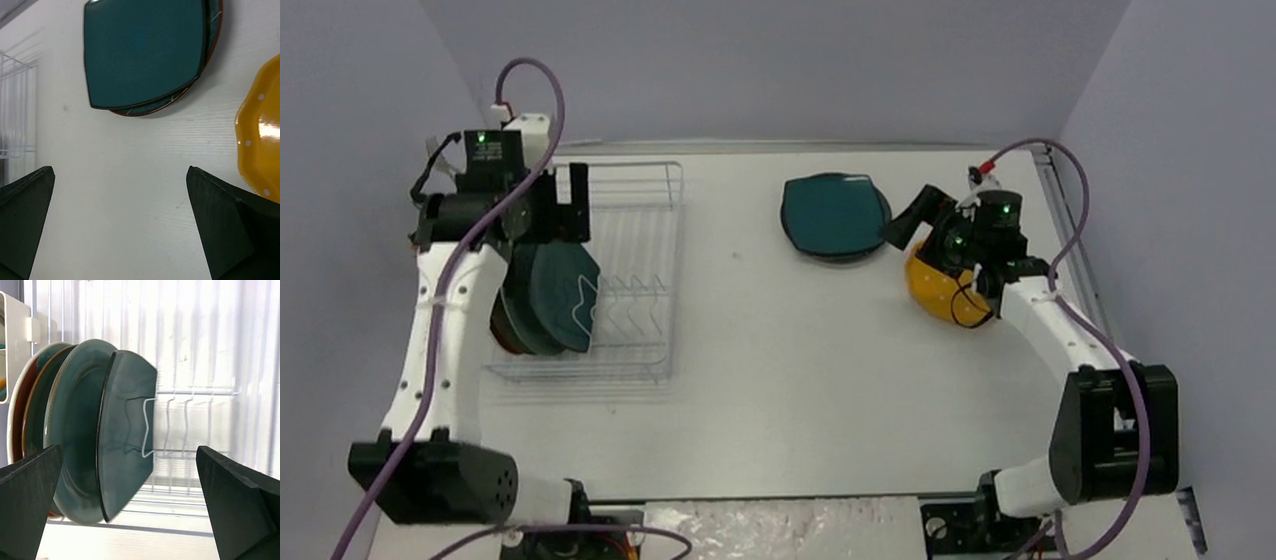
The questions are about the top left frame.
1. fingertips—the red-rimmed plate at pixel 159,107 distance, in centimeters?
14 cm
2. By how much should the gripper move forward to bring its tips level with the yellow plate at pixel 278,152, in centimeters?
5 cm
3. Distance of the teal plate at pixel 144,50 from the lens, in centimeters?
29 cm
4. For the next grasp on the teal plate at pixel 144,50, shift left or shift right?
Right
